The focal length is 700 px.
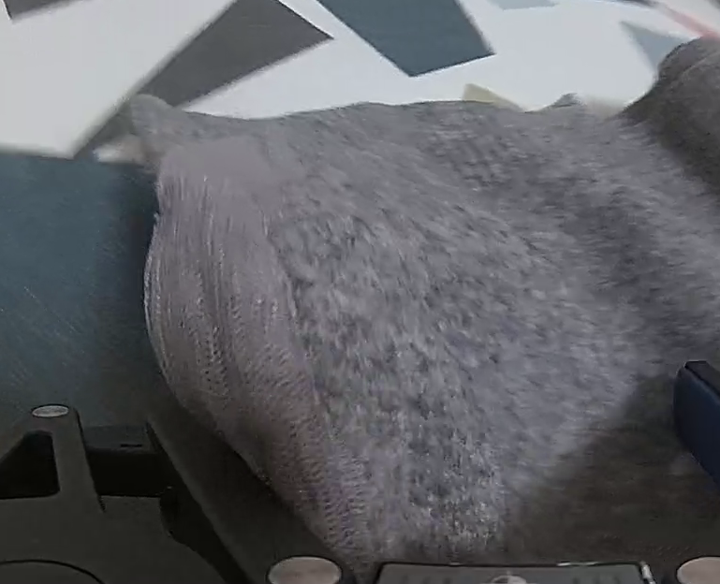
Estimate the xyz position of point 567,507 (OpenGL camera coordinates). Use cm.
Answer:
(3.8, -4.3, -12.6)

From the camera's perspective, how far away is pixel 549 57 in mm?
325

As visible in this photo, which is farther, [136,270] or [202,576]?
[136,270]

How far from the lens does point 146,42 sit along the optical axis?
0.880 feet

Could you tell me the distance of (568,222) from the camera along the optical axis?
154 millimetres

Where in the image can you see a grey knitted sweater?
(505,242)

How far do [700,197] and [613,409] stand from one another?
0.208 feet

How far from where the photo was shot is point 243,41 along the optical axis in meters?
0.281

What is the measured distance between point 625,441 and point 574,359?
2.0 centimetres

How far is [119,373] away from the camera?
6.43 inches

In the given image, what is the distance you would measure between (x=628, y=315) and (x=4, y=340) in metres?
0.151

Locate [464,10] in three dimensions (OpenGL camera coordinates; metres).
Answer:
(0.053, 0.149, -0.347)

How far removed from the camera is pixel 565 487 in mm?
129

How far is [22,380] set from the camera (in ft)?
0.511

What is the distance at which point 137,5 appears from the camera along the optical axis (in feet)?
0.946

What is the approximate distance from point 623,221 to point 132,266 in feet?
0.424
